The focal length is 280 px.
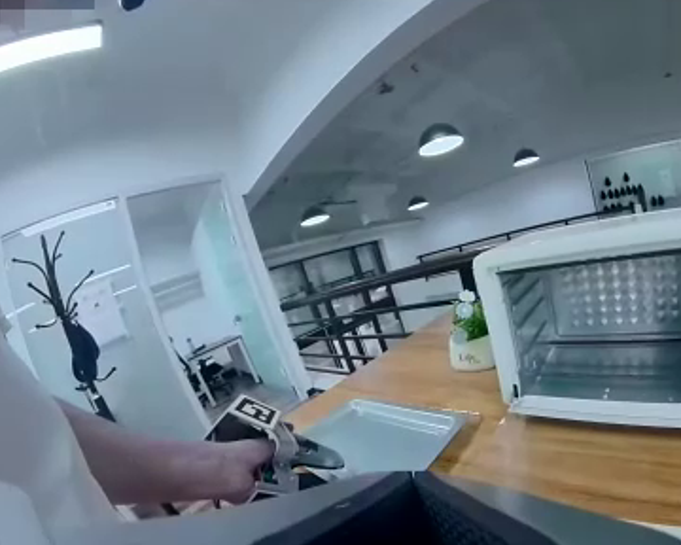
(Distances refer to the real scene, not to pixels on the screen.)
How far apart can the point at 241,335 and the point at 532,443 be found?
382.5 cm

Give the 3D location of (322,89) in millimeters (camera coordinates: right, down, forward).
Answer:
(-163, -1199, 1821)

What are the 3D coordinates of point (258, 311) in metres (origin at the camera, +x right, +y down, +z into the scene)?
(-0.854, 0.381, 2.984)

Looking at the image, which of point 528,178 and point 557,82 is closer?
point 557,82

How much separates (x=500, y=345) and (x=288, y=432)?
0.332 m

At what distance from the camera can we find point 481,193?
18.340ft

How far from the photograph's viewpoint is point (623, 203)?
4018mm

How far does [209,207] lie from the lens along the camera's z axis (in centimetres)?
327.8

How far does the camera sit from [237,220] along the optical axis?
9.606 feet

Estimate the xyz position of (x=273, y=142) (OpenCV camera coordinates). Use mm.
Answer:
(-585, -1085, 2426)

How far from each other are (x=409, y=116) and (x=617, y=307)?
4.247 metres

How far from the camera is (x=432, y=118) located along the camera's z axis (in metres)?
4.001

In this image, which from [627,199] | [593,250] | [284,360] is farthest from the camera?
[627,199]

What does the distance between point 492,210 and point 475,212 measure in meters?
0.365

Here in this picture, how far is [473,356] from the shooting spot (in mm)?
562

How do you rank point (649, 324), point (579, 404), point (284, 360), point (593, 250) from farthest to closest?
point (284, 360), point (649, 324), point (579, 404), point (593, 250)

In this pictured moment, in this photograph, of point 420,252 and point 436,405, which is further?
point 420,252

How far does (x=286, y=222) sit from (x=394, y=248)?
228.4 cm

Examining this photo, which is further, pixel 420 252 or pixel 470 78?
pixel 420 252

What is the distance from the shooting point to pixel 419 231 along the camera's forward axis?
6.003 m

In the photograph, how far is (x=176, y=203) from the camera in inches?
117.60

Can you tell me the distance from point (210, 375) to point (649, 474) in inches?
189.93

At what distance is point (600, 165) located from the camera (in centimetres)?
421.9
